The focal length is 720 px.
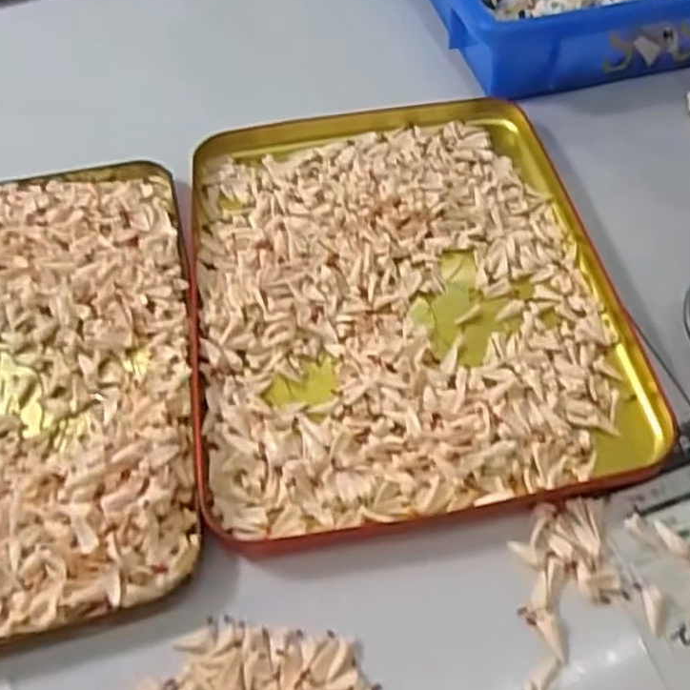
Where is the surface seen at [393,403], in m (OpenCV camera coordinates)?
(0.022, 0.025, 0.327)

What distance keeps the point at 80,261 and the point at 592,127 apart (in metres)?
0.31

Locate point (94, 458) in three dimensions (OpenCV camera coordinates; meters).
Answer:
(-0.100, 0.044, 0.306)

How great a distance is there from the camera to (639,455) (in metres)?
0.31

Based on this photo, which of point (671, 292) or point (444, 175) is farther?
point (444, 175)

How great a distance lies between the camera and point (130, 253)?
37.2cm

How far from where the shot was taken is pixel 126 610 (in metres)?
0.29

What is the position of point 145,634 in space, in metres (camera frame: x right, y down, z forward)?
(-0.072, 0.105, 0.286)

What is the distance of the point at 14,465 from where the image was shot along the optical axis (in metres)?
0.32

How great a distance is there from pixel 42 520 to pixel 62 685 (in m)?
0.06

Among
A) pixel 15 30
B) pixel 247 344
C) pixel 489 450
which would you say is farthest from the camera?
pixel 15 30

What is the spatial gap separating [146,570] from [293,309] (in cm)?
12.9

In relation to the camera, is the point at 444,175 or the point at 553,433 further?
the point at 444,175

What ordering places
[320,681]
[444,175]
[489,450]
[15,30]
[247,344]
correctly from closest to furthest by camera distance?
[320,681] → [489,450] → [247,344] → [444,175] → [15,30]

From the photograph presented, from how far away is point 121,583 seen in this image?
0.28 m

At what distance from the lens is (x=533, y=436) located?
1.014 ft

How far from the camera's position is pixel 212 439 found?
0.32 m

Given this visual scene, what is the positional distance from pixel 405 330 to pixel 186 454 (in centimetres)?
11.4

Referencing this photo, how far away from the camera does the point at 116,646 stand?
28.4 centimetres

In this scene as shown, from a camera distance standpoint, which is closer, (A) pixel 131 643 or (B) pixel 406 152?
(A) pixel 131 643

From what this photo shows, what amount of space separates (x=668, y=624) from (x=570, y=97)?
316 mm

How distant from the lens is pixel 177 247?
1.242ft

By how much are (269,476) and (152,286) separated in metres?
0.12
